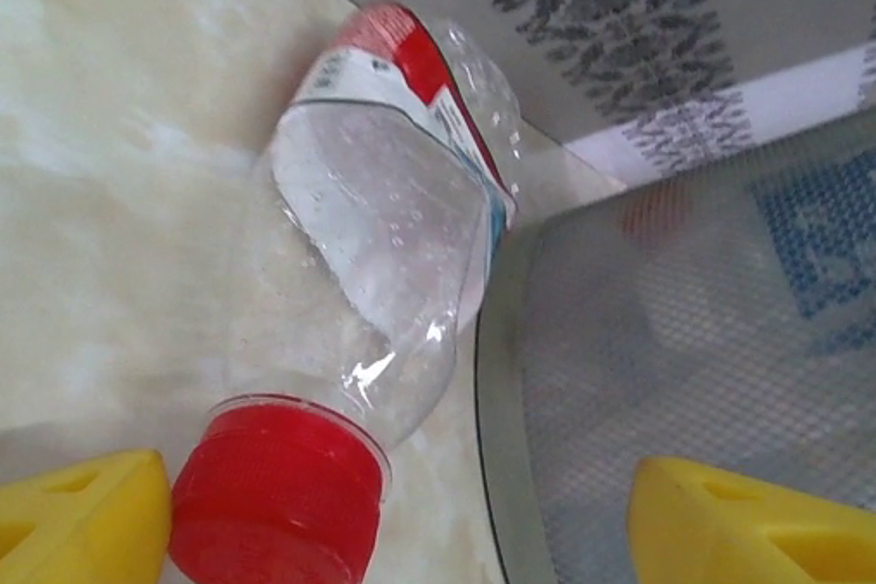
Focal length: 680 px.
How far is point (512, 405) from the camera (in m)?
0.229
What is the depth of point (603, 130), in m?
0.411
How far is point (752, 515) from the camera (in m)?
0.072
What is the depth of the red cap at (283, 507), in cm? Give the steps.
Physical size ≈ 3.0 cm
Edges: (182, 473), (373, 537)
Apparent size = √((373 − 182)² + (537 − 473)²) = 201 px
Depth = focal length × physical size ÷ apparent size = 680 × 3.0 ÷ 201 = 10.1 cm
